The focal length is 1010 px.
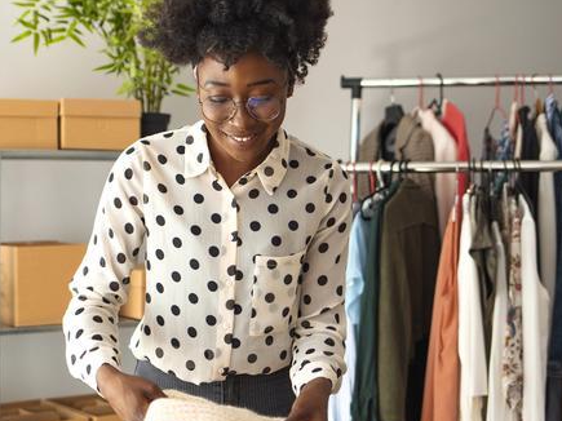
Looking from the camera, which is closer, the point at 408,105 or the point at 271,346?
the point at 271,346

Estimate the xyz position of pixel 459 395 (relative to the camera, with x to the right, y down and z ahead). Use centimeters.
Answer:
(59, 61, 336)

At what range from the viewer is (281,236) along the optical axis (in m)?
1.84

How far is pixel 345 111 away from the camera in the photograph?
4398 mm

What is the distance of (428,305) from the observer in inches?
140

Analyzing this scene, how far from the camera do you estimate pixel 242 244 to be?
1.83 metres

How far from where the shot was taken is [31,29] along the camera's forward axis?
3346mm

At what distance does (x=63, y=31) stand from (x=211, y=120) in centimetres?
176

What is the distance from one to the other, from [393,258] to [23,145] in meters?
1.28

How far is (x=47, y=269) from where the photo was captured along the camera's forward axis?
3.14 m

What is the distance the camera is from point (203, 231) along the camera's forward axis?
1.82m

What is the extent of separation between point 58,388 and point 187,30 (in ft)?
7.37

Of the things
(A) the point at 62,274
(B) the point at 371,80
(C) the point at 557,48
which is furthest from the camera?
(C) the point at 557,48

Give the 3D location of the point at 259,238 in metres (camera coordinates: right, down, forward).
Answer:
(-0.04, 0.05, 1.83)

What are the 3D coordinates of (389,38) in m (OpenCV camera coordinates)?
(0.49, -0.78, 4.54)

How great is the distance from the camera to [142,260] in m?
3.48

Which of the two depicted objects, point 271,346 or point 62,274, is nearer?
point 271,346

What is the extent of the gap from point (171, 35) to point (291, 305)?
54cm

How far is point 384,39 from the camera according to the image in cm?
452

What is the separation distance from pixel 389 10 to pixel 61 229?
72.4 inches

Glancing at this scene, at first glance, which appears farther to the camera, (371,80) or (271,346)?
(371,80)

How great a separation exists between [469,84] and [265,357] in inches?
94.5

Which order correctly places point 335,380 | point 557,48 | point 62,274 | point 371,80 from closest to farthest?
point 335,380 < point 62,274 < point 371,80 < point 557,48
